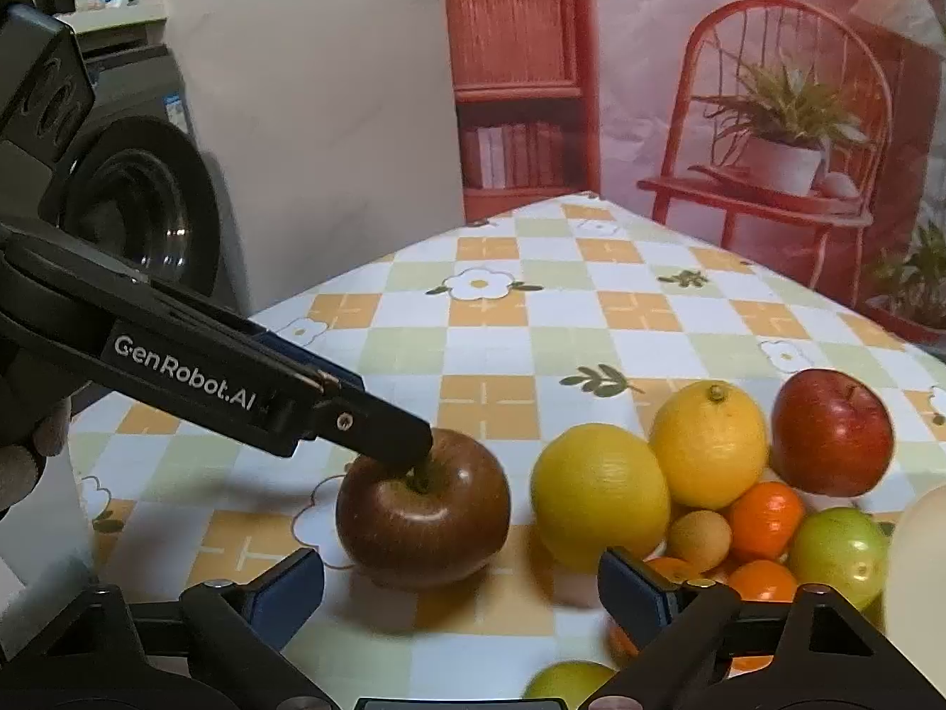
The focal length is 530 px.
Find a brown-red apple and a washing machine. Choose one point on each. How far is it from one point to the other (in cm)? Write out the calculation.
Brown-red apple: pixel (422, 510), depth ≈ 16.3 cm
Washing machine: pixel (131, 219), depth ≈ 90.9 cm
Difference in the image plane ≈ 84.4 cm
Depth difference = 90.9 - 16.3 = 74.6 cm
Total distance = √(difference in the image plane² + depth difference²) = √(84.4² + 74.6²) = 112.6 cm
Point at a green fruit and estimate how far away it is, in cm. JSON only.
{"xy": [567, 684], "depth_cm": 13.7}
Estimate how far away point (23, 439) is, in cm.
11.6
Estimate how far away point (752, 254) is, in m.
0.775
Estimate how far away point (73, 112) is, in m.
0.120
